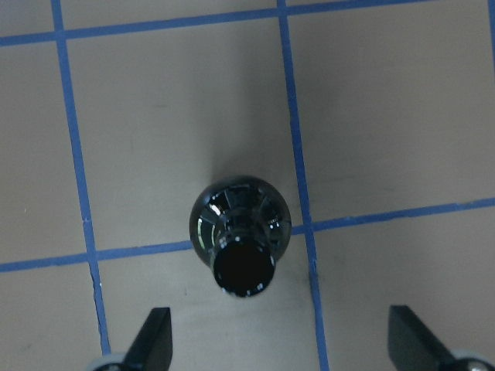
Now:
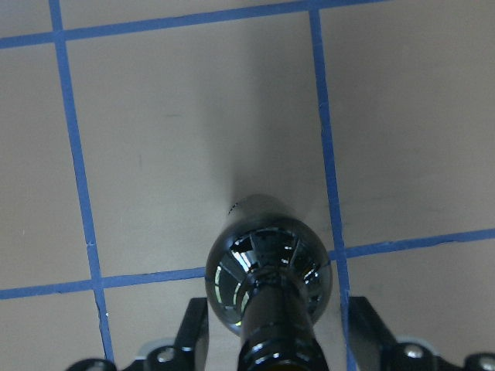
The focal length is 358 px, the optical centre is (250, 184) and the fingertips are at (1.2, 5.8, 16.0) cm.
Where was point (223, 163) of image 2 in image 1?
[206, 147]
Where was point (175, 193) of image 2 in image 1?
[162, 175]
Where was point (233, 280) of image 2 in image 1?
[209, 225]
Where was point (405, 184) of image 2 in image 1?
[363, 166]
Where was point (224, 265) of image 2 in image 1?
[203, 216]
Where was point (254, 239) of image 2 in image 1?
[228, 193]
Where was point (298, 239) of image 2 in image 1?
[266, 195]
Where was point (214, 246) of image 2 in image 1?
[195, 206]
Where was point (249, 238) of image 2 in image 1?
[224, 193]
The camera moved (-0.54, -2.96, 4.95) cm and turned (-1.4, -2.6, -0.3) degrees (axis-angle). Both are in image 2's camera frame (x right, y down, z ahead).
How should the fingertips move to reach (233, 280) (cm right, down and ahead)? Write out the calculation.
Same point in image 1: (209, 225)
Lens distortion: small
With the camera's turn undone = (209, 225) rotated by (1.4, 2.6, 0.3) degrees = (225, 216)
Parallax in y = 216 - 280 = -64 px
Pixels from centre = 216 - 184 = 32 px
Depth = (focal length * move down - pixels from centre * move ahead) / parallax = (358 * (-2.96) - 32 * 4.95) / (-64) = (-1059.68 - 158.4) / (-64) = -1218.08 / (-64) = 19.0 cm
Right of the camera = (x - centre x) * depth / focal length = (233 - 250) * 19.0 / 358 = -0.9 cm
Down from the camera = (y - centre y) * depth / focal length = (280 - 184) * 19.0 / 358 = 5.1 cm
Offset = (right, down, depth) - fingertips = (-0.9, 5.1, 19.0) - (1.2, 5.8, 16.0) = (-2.1, -0.7, 3.0) cm
Would closing now pinch that exact spot? no
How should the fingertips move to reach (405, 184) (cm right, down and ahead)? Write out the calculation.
Same point in image 1: (363, 166)
Lens distortion: small
With the camera's turn undone = (363, 166) rotated by (1.4, 2.6, 0.3) degrees = (381, 158)
Parallax in y = 158 - 184 = -26 px
Pixels from centre = 158 - 184 = -26 px
Depth = (focal length * move down - pixels from centre * move ahead) / parallax = (358 * (-2.96) - (-26) * 4.95) / (-26) = (-1059.68 - (-128.7)) / (-26) = -930.98 / (-26) = 35.8 cm
Right of the camera = (x - centre x) * depth / focal length = (405 - 250) * 35.8 / 358 = 15.5 cm
Down from the camera = (y - centre y) * depth / focal length = (184 - 184) * 35.8 / 358 = 0.0 cm
Offset = (right, down, depth) - fingertips = (15.5, 0.0, 35.8) - (1.2, 5.8, 16.0) = (14.3, -5.8, 19.8) cm
Would closing now pinch that exact spot? no
